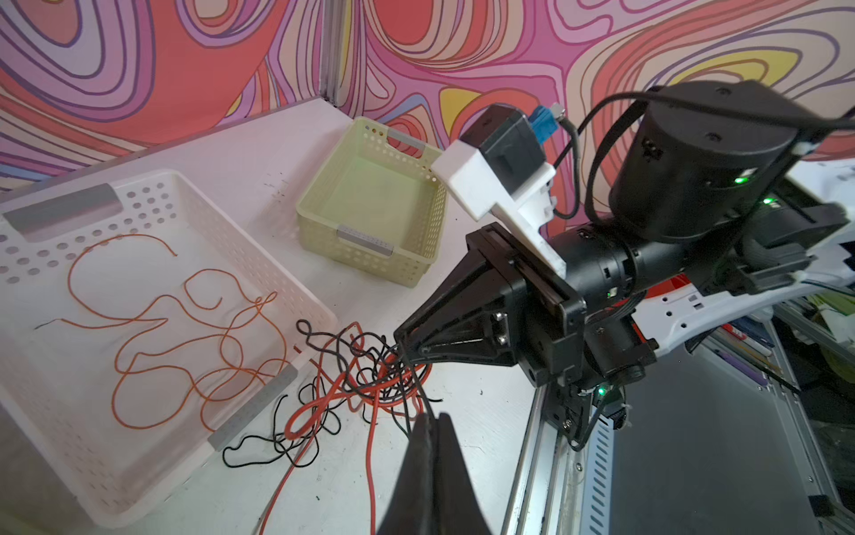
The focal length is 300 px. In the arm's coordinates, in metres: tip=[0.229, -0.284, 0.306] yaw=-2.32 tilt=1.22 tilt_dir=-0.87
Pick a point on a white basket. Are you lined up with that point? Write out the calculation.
White basket: at (120, 467)
Where the gripper would land if lowered vertically: (335, 515)
Offset right in the image ≈ -0.195 m
Offset up in the image ≈ 0.030 m
Image right, in the arm's axes = (cos(yaw), sin(yaw)) = (cos(-2.32), sin(-2.32)) = (-0.681, -0.732)
Image up, in the arm's axes = (-sin(yaw), cos(yaw)) = (0.732, -0.681)
Move = offset right * image right + offset up * image up = -0.195 * (-0.681, -0.732) + 0.030 * (0.732, -0.681) = (0.155, 0.122) m
Target = tip + move = (0.229, -0.284) + (0.155, 0.122) = (0.384, -0.162) m
Length of the move = sqrt(0.155^2 + 0.122^2) = 0.197 m
Lined up (within 0.02 m)? 0.197 >= 0.02, so no
